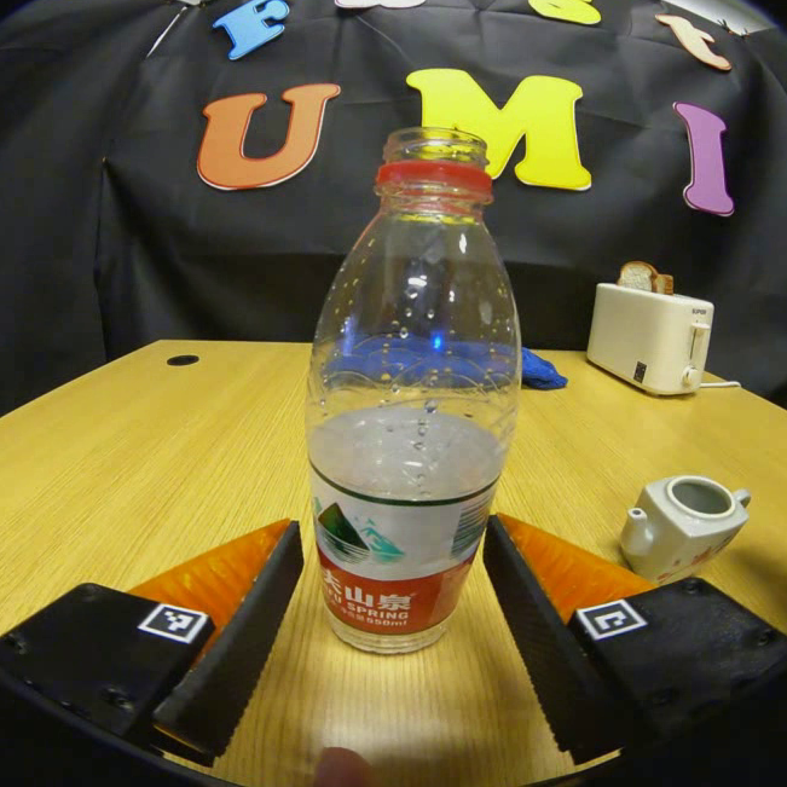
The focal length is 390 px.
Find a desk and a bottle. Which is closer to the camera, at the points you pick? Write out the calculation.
Desk: at (87, 459), depth ≈ 24.1 cm
Bottle: at (412, 410), depth ≈ 9.1 cm
Compare the depths: 9.1 < 24.1
Closer: bottle
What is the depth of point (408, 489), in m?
0.094
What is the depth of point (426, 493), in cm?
9.5
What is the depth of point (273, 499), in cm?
23.4
